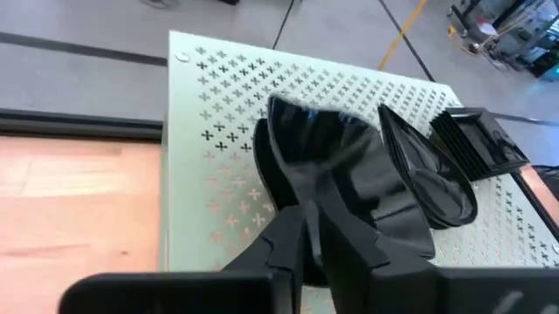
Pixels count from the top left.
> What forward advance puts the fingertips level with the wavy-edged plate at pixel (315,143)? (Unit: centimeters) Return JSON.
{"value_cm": 5.2}
